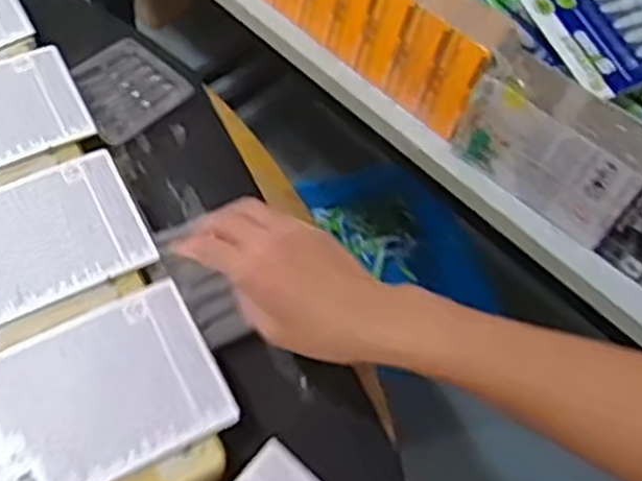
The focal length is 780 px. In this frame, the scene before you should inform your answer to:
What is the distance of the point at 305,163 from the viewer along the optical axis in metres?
1.737

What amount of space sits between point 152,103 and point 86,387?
287mm

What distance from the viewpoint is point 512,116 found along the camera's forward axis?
2.151 ft

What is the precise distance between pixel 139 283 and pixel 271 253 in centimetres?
15.2

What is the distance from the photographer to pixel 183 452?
53.9 centimetres

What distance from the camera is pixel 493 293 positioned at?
1540 mm

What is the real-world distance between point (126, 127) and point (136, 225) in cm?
13.2

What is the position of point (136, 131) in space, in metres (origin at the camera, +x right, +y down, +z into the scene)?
(-0.173, -0.100, 0.703)

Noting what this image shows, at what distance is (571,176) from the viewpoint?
662mm

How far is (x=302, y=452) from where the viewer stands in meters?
0.577

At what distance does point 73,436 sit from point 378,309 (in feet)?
0.746

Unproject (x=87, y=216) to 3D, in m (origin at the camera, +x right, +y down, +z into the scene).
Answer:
(-0.189, -0.019, 0.611)

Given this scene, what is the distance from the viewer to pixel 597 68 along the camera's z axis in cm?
68.7

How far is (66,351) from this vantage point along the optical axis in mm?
562

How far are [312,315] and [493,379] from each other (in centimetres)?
10.4

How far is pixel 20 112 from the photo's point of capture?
2.133 feet

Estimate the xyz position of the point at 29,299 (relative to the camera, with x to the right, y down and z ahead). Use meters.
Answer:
(-0.219, 0.045, 0.571)
